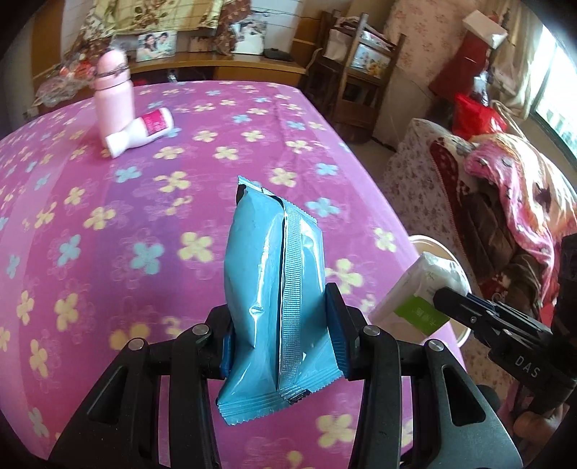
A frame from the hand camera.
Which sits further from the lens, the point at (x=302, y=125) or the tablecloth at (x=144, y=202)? point at (x=302, y=125)
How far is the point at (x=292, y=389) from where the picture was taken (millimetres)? 86
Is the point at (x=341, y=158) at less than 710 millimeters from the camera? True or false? True.
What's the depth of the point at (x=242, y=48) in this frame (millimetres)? 1077
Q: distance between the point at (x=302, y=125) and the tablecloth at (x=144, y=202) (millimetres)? 351
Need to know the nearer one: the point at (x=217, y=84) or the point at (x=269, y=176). point at (x=269, y=176)
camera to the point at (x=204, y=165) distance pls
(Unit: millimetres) 288
